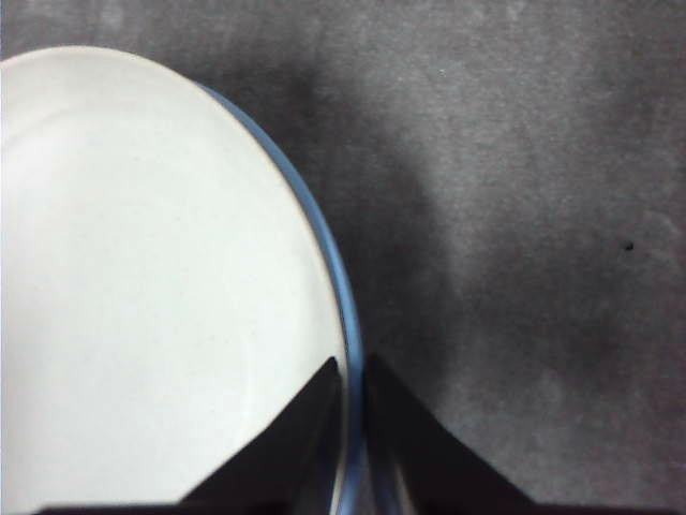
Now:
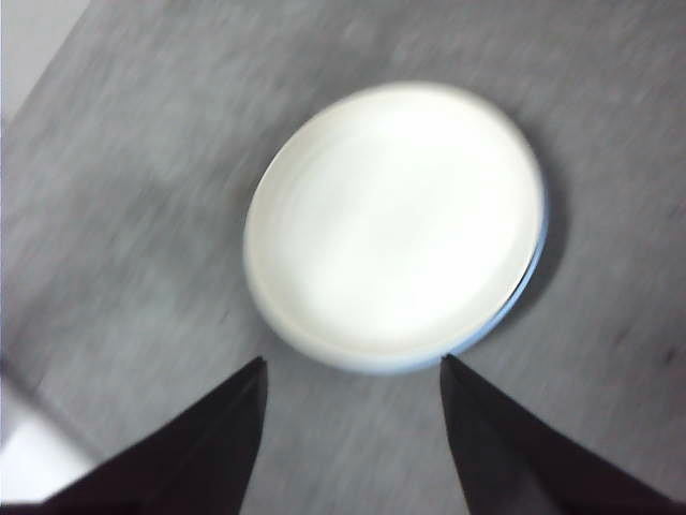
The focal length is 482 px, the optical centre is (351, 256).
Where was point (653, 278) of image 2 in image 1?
[622, 407]
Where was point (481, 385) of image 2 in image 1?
on the gripper
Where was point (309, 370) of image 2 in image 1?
out of view
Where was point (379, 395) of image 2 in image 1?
out of view
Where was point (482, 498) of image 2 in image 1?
on the gripper
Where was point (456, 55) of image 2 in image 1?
[189, 18]
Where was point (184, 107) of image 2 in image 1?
out of view
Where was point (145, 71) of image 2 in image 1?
out of view
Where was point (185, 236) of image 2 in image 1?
out of view
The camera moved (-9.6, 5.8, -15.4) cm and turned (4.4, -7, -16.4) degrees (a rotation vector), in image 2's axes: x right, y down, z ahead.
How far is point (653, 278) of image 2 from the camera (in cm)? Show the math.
In image 1: (622, 407)
Lens distortion: small
Without the rotation = (622, 407) rotated by (-4.4, 7, 16.4) degrees = (649, 550)
Shift in y = 550 − 278 = 272 px
Pixels from centre = 550 − 256 = 294 px
Depth = (focal length × move down − pixels from centre × move ahead) ÷ shift = (482 × 5.8 − 294 × (-15.4)) ÷ 272 = (2795.6 − (-4527.6)) ÷ 272 = 7323.2 ÷ 272 = 26.9 cm
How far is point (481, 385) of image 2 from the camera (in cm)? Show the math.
In image 1: it moves with the camera, so can't triangulate
Estimated depth ≈ 10.3 cm
